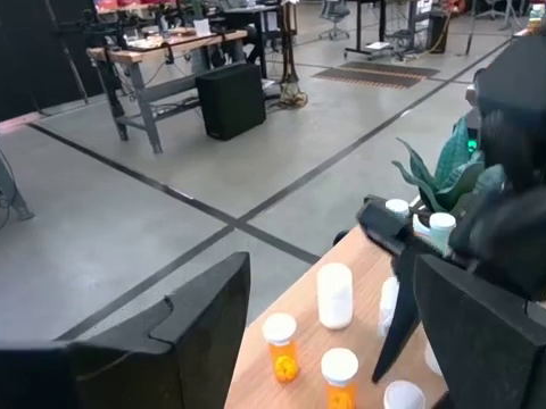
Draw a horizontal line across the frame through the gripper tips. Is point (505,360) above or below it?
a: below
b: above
a
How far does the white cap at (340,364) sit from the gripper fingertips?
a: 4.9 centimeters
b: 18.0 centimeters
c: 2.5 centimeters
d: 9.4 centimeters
b
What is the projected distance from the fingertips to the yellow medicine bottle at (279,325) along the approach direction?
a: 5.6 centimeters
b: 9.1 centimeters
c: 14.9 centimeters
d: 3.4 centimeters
c
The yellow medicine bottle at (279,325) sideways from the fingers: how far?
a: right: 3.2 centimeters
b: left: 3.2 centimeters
b
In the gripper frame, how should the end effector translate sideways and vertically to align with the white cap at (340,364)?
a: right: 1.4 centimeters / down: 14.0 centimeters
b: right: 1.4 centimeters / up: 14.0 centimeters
a
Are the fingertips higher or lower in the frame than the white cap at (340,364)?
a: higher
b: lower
a
